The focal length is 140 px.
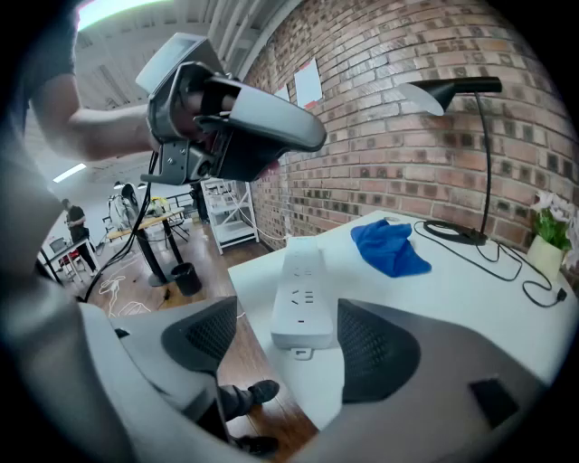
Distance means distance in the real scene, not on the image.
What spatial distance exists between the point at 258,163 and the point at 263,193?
1418 mm

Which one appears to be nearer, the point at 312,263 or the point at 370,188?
the point at 312,263

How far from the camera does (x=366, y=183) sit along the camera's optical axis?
0.539m

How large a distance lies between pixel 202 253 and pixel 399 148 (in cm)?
234.3

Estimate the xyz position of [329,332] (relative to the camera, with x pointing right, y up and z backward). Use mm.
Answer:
(33, -83, -92)

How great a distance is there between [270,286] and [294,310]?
83 mm

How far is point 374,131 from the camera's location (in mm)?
429

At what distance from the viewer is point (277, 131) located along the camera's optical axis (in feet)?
0.344

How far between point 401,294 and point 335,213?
0.632 m

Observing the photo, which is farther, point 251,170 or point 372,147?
point 372,147

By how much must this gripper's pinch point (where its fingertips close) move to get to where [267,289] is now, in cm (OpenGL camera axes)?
(-2.3, -3.4, -7.8)

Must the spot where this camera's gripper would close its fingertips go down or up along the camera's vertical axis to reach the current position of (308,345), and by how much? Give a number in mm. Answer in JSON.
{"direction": "down", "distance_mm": 52}

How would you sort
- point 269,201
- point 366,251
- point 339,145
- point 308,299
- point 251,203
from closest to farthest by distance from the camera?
point 308,299
point 366,251
point 339,145
point 269,201
point 251,203

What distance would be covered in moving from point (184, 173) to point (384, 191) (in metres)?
0.630

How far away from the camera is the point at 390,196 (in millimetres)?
468

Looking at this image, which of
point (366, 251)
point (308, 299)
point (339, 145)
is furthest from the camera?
point (339, 145)

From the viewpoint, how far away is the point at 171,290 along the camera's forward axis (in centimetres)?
108.9

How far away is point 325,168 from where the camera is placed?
711mm

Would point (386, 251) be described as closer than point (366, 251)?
Yes

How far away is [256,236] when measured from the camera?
2.033 metres

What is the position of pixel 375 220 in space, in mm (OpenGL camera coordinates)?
(296, 31, -415)

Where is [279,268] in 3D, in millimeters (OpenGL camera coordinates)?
(-16, -68, -232)

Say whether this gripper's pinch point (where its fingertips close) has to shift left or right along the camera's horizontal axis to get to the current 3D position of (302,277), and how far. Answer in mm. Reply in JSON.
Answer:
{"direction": "right", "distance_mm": 24}

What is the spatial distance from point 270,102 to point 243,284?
0.754 feet

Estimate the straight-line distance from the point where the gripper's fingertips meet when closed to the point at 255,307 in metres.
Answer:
0.076

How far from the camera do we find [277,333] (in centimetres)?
9.5

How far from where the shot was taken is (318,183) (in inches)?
30.77
